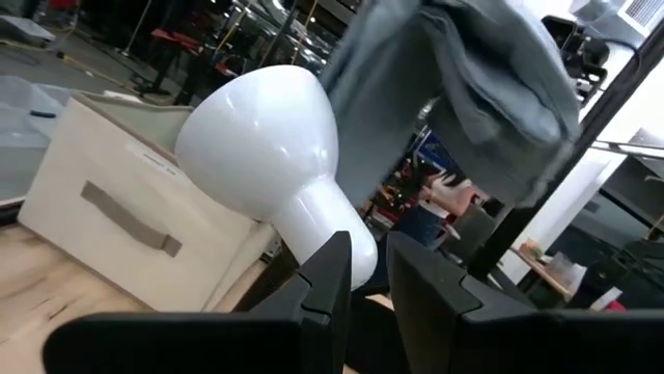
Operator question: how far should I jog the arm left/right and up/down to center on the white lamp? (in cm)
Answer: left by 6.2 centimeters, then up by 0.8 centimeters
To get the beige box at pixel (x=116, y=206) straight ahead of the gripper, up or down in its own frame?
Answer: down
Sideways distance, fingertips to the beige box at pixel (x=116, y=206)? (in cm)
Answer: left by 30.0 centimeters
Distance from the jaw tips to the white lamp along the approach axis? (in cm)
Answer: approx. 12.1 centimeters
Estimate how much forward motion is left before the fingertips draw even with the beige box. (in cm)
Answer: approx. 31.0 centimeters
